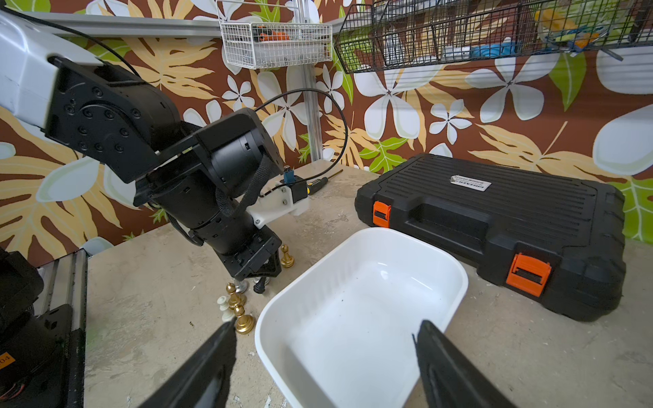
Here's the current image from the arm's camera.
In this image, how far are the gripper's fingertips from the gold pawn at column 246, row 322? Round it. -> about 11 in
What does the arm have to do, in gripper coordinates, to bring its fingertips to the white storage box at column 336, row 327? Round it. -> 1 in right, 7 in down, 6 in forward
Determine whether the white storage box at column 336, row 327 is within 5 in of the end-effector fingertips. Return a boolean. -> false
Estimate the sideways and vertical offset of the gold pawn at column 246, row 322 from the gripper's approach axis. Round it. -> 4 in left, 8 in down
